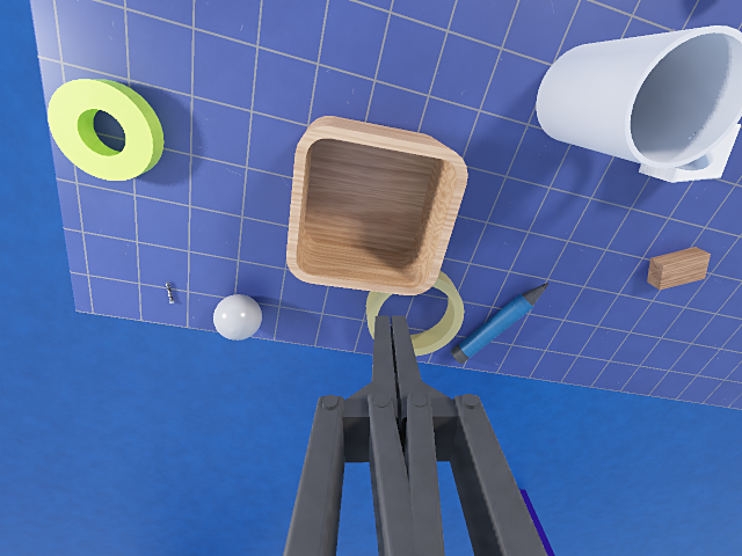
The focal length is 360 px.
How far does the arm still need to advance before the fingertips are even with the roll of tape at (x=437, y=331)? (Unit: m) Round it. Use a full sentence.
Along the gripper's pointing direction, the roll of tape at (x=437, y=331) lies ahead of the fingertips by 0.18 m.
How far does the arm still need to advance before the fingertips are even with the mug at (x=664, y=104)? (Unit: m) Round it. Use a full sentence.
Along the gripper's pointing direction, the mug at (x=664, y=104) lies ahead of the fingertips by 0.15 m.
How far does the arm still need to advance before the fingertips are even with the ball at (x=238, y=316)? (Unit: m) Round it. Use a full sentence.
Along the gripper's pointing direction, the ball at (x=238, y=316) lies ahead of the fingertips by 0.14 m.
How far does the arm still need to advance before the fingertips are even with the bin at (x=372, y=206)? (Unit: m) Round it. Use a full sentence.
Along the gripper's pointing direction, the bin at (x=372, y=206) lies ahead of the fingertips by 0.19 m.
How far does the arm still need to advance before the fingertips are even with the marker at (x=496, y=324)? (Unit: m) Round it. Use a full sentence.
Along the gripper's pointing direction, the marker at (x=496, y=324) lies ahead of the fingertips by 0.18 m.
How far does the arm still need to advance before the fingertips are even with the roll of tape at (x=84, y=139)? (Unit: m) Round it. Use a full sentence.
Along the gripper's pointing direction, the roll of tape at (x=84, y=139) lies ahead of the fingertips by 0.16 m.
